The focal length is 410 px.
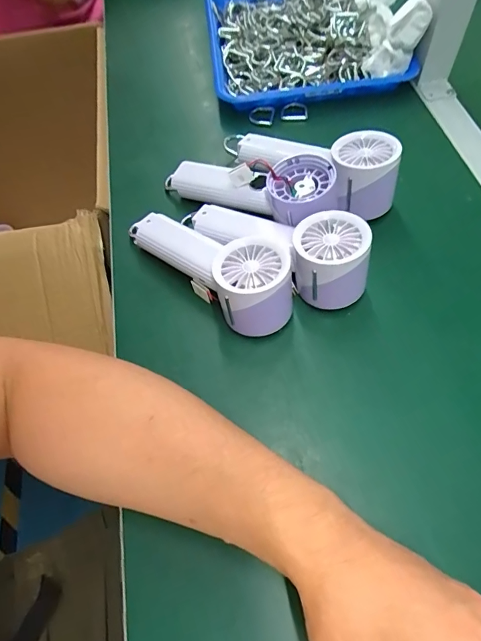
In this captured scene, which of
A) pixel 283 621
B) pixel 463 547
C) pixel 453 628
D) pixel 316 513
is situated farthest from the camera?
pixel 463 547

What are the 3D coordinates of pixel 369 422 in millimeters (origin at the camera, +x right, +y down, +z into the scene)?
(103, 81, 330)

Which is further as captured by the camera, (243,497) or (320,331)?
(320,331)

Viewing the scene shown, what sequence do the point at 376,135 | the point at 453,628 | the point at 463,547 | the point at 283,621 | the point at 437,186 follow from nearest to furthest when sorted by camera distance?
1. the point at 453,628
2. the point at 283,621
3. the point at 463,547
4. the point at 376,135
5. the point at 437,186

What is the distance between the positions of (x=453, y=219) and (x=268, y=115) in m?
0.267

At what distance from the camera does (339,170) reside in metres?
0.383

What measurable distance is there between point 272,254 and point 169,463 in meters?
0.179

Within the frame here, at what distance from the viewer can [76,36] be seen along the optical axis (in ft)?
2.162

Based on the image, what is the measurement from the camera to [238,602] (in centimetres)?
27.4

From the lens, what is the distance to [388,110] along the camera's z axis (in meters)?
0.513

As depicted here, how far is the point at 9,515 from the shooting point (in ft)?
3.332

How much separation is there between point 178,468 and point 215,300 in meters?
0.169

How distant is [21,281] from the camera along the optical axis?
1.531ft

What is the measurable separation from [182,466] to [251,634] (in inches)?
4.81

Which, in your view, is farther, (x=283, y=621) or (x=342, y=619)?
(x=283, y=621)

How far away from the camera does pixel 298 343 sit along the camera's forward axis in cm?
36.0

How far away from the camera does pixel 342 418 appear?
0.331 m

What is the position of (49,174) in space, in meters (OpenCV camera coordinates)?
(-0.497, -0.379, 1.075)

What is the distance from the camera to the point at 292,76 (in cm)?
52.0

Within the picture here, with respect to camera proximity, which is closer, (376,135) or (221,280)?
(221,280)

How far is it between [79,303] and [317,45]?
44.6 centimetres

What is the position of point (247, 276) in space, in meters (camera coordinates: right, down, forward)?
(0.006, -0.035, 0.329)

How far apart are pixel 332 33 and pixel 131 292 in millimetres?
432
